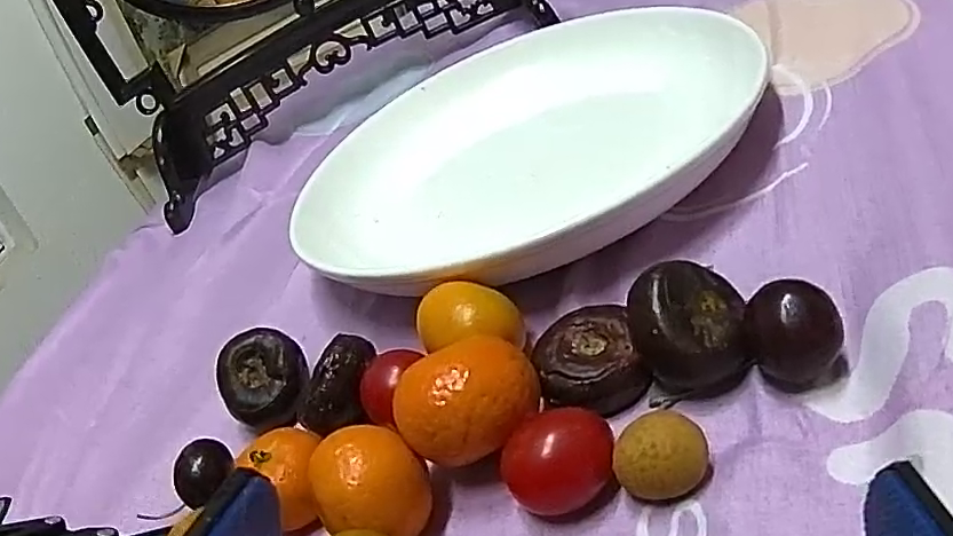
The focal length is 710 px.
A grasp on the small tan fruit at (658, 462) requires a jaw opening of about 2.5 cm.
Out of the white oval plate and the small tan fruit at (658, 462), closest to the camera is the small tan fruit.
